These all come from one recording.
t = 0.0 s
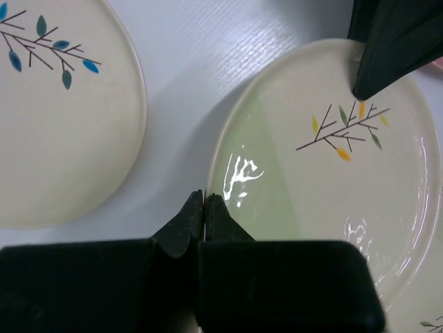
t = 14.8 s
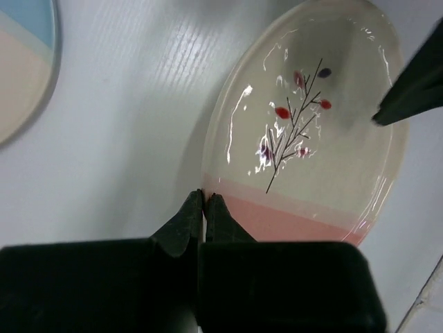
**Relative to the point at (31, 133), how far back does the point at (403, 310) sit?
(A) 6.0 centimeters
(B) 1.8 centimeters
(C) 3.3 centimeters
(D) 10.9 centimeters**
(D)

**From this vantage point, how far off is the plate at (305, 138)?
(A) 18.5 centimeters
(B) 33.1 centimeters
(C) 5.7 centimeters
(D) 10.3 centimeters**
(A)

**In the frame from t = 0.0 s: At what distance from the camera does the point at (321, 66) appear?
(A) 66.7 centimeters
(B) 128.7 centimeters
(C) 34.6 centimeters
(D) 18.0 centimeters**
(D)

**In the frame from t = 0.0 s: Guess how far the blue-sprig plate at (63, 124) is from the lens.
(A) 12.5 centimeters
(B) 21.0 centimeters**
(B)

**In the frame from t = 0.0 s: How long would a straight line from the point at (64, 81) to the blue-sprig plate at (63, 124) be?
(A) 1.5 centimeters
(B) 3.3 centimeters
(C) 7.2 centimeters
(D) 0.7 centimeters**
(B)

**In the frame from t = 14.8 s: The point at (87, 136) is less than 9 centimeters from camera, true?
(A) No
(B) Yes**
(A)

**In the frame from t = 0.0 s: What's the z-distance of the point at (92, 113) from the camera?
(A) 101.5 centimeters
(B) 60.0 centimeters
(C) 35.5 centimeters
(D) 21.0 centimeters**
(D)

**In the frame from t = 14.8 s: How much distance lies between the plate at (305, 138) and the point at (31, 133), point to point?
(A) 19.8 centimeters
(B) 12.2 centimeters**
(A)

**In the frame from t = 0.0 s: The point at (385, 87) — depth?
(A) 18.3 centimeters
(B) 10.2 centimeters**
(A)

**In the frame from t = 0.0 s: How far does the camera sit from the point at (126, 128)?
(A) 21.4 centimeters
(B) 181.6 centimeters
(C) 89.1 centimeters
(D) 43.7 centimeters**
(A)

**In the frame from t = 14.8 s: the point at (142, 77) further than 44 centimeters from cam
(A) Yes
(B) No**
(B)

